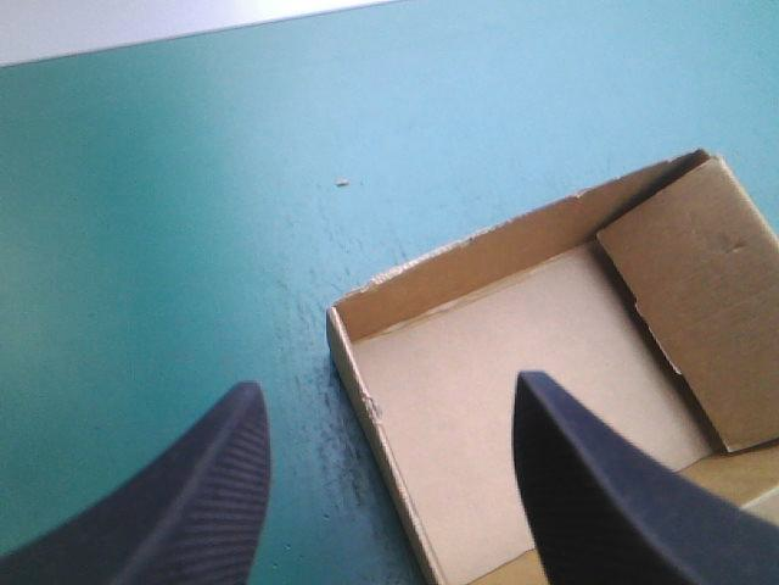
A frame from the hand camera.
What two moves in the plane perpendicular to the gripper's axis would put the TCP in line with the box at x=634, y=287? 7.6 inches right, 4.4 inches down
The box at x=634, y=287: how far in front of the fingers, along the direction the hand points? 12.8 inches
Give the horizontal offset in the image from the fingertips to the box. 7.6 inches right
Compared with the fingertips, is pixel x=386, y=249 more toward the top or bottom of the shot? top
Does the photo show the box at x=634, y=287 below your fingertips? no
